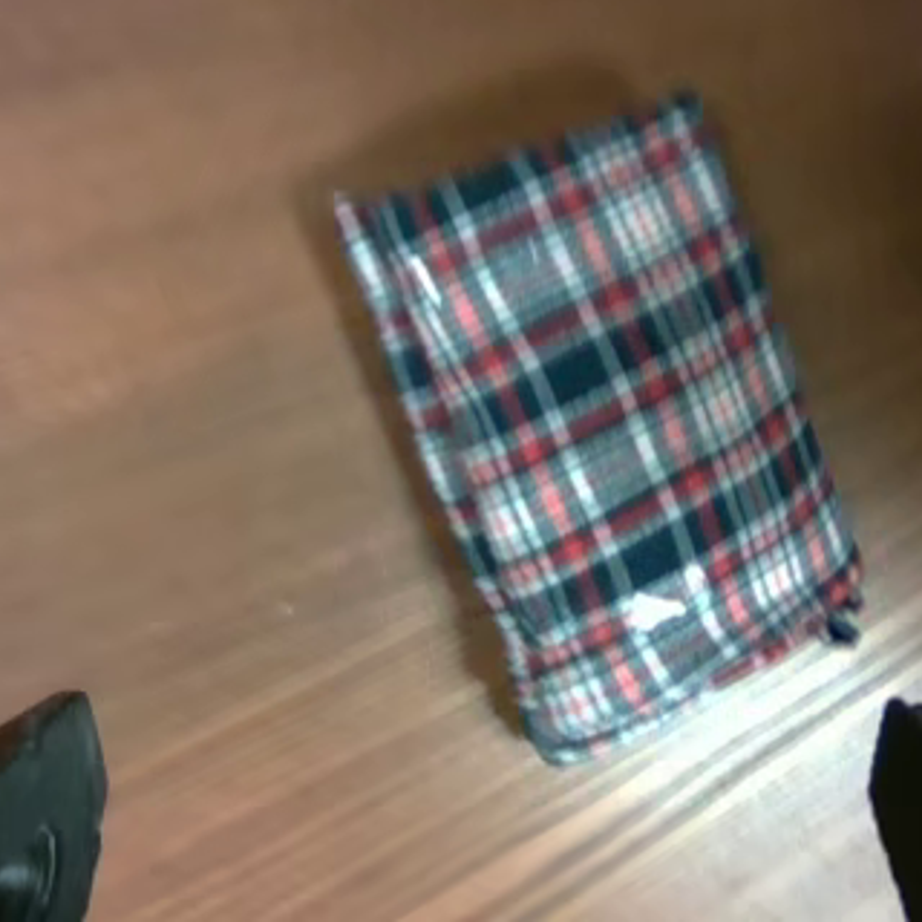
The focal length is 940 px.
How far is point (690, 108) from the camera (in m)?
0.340
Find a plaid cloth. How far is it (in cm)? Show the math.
Position in the image: (560, 272)
Endpoints: (514, 151), (709, 687)
Apparent size = sqrt((709 - 514)^2 + (687 - 151)^2) = 570 px
Actual size ≈ 21.5 cm
Distance from the camera = focal length * actual size / apparent size = 940 * 21.5 / 570 = 35.5 cm
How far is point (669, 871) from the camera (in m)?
0.406
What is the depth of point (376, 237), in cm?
32.1
